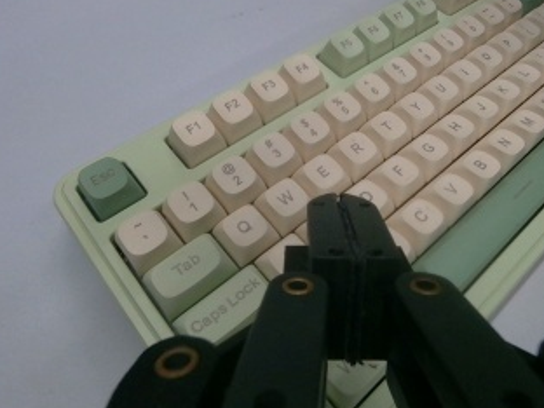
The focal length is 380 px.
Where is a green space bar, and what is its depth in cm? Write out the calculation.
Location: (459, 257)
Endpoints: (495, 187), (527, 219)
Size in pixels = sqrt((527 - 495)^2 + (219 - 187)^2) = 45 px
Actual size: about 1.7 cm
Distance = focal length * actual size / size in pixels = 380 * 1.7 / 45 = 14.4 cm
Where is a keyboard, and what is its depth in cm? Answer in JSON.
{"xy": [466, 110], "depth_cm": 17.0}
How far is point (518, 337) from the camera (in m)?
0.14
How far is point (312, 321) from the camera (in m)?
0.06
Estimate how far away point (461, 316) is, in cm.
6.0
